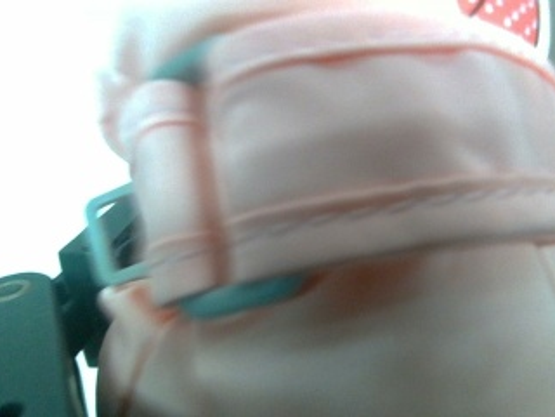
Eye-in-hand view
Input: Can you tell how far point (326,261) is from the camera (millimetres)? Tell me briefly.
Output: 61 millimeters or so.
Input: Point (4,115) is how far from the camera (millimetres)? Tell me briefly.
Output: Looks like 165 millimeters.
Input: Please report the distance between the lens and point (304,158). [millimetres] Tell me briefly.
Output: Depth: 64 millimeters.
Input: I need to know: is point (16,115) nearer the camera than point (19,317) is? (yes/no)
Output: No
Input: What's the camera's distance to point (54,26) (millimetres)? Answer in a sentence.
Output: That's 162 millimeters.
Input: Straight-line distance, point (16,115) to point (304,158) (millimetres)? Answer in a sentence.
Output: They're about 154 millimeters apart.
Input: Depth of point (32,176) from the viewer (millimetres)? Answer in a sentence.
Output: Its depth is about 164 millimeters.
